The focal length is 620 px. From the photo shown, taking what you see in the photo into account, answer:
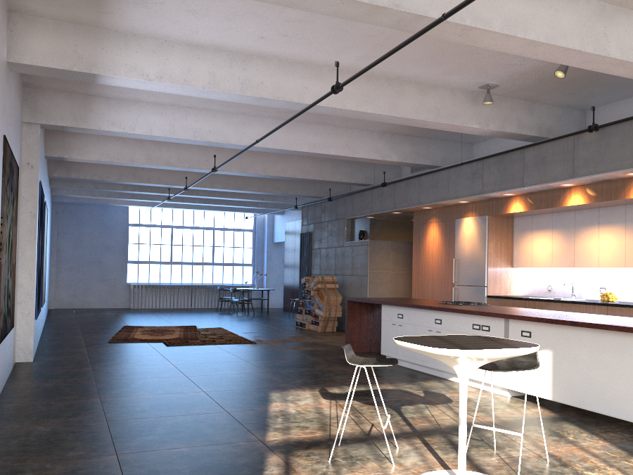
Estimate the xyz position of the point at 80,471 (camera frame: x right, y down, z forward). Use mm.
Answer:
(-1600, 1588, 4265)

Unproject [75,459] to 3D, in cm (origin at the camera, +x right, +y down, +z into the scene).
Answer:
(-173, 160, 452)

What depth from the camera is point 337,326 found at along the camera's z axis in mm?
15350

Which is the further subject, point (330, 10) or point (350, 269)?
point (350, 269)

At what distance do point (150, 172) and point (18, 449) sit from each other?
11.3 metres

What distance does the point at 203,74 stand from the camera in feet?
24.0

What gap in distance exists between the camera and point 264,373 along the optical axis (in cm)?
844

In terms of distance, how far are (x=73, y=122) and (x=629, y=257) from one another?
8.32m

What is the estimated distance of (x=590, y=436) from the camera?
17.2 ft

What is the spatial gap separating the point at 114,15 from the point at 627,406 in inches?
246

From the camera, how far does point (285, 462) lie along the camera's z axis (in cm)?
447

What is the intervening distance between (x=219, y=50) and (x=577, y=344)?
5.11 meters

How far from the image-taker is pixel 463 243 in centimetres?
1132

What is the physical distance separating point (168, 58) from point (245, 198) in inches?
437

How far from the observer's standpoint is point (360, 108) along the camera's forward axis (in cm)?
806

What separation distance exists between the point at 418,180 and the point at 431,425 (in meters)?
7.11

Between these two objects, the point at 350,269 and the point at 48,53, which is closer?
the point at 48,53

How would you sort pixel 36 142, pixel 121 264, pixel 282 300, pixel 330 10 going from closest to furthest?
pixel 330 10
pixel 36 142
pixel 121 264
pixel 282 300

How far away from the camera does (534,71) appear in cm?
780

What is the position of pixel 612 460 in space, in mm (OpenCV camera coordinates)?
(2243, 1690, 4556)

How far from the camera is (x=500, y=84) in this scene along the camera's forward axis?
8.35 meters

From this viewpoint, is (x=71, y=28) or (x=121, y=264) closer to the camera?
(x=71, y=28)

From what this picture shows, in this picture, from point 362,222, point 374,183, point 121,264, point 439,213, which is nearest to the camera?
point 439,213
